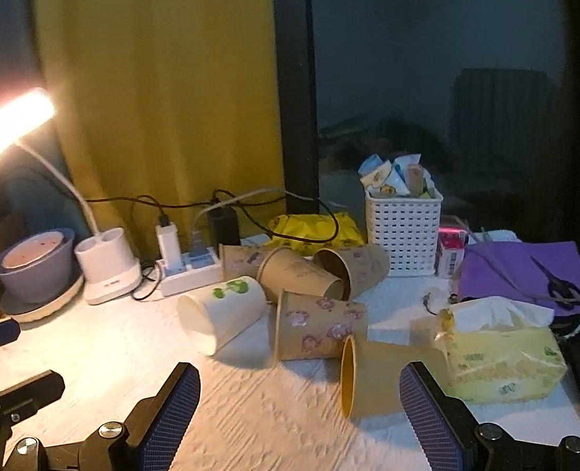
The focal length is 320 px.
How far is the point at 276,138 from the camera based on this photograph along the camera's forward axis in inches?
17.14

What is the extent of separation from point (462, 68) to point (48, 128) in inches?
30.05

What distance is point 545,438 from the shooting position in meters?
0.17

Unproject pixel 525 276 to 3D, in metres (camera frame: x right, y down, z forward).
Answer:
(0.308, 0.043, 0.335)

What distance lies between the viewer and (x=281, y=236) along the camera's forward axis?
41.1 centimetres

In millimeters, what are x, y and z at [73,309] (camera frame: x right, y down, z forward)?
(-333, 101, 401)

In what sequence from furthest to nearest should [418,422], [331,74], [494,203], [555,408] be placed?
[494,203] → [331,74] → [555,408] → [418,422]

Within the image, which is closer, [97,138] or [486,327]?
[486,327]

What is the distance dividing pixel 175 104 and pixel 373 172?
0.927 feet

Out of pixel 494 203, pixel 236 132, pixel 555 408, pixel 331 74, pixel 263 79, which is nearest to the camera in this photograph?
pixel 555 408

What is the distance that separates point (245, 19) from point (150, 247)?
1.204 feet

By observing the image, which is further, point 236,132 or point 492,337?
point 236,132

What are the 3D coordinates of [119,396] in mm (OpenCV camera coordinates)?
(-176, 157, 264)

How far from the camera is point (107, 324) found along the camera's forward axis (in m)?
0.37

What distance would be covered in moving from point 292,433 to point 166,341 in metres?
0.19

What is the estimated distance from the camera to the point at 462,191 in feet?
2.15

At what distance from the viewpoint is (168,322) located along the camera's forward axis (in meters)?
0.38

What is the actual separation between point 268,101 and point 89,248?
1.183 ft

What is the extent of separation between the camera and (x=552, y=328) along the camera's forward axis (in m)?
0.26

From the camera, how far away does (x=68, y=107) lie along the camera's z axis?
1.171 ft

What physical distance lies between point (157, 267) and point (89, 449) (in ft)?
1.39

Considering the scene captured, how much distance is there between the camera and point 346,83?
500 mm

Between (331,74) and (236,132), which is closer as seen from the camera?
(236,132)
